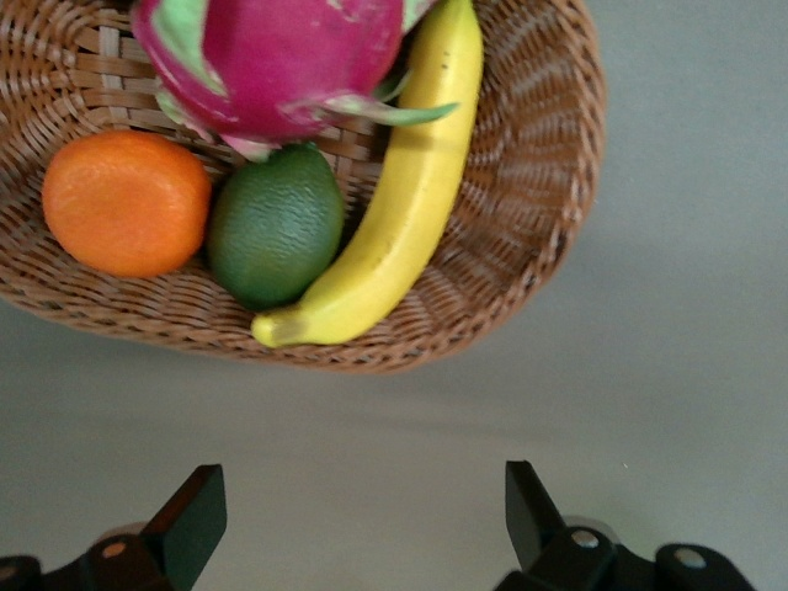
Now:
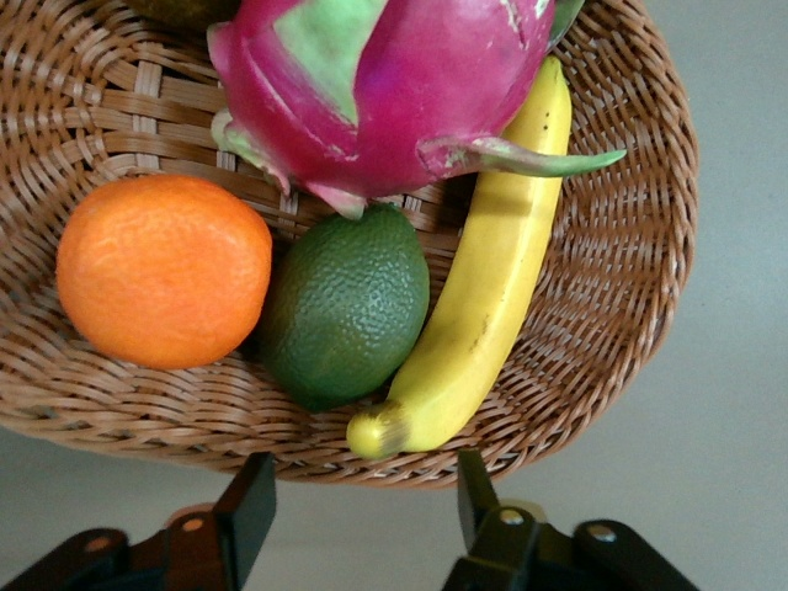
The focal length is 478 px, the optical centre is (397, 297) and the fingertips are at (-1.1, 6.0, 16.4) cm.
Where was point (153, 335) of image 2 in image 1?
[110, 254]
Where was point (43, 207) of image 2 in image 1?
[48, 153]
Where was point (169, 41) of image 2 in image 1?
[121, 7]
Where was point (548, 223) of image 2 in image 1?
[455, 154]
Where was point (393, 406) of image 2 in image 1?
[294, 309]
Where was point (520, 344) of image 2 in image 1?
[453, 257]
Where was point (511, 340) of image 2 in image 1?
[422, 257]
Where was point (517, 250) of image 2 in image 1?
[421, 181]
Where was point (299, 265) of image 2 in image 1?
[224, 199]
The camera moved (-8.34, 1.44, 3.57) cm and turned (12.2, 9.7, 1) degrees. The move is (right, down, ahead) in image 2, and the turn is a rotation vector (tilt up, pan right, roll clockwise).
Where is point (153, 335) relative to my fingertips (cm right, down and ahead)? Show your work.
Same point in image 1: (110, 254)
Lens distortion: small
With the camera's turn undone = (110, 254) rotated by (-12.2, -9.7, -1) degrees = (-16, 364)
Parallax in x = -16 - 153 = -169 px
Pixels from centre = -16 - 397 = -413 px
Depth = (focal length * move right - pixels from centre * move ahead) / parallax = (478 * (-8.34) - (-413) * 3.57) / (-169) = (-3986.52 - (-1474.41)) / (-169) = -2512.11 / (-169) = 14.9 cm
Right of the camera = (x - centre x) * depth / focal length = (153 - 397) * 14.9 / 478 = -7.6 cm
Down from the camera = (y - centre y) * depth / focal length = (335 - 297) * 14.9 / 478 = 1.2 cm
Offset = (right, down, depth) - fingertips = (-7.6, 1.2, 14.9) - (-1.1, 6.0, 16.4) = (-6.5, -4.8, -1.5) cm
Between the fingers? no
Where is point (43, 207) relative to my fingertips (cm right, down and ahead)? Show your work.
Same point in image 1: (48, 153)
Lens distortion: small
With the camera's turn undone = (48, 153) rotated by (-12.2, -9.7, -1) degrees = (-77, 253)
Parallax in x = -77 - 43 = -120 px
Pixels from centre = -77 - 397 = -474 px
Depth = (focal length * move right - pixels from centre * move ahead) / parallax = (478 * (-8.34) - (-474) * 3.57) / (-120) = (-3986.52 - (-1692.18)) / (-120) = -2294.34 / (-120) = 19.1 cm
Right of the camera ~ -14.3 cm
Down from the camera ~ -3.7 cm
Offset = (right, down, depth) - fingertips = (-14.3, -3.7, 19.1) - (-1.1, 6.0, 16.4) = (-13.2, -9.7, 2.7) cm
Between the fingers? no
